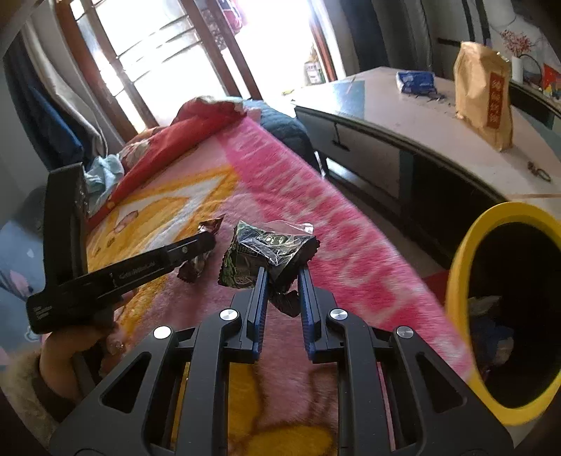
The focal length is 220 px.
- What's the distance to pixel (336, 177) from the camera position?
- 1036 mm
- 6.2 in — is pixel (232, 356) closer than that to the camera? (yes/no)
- Yes
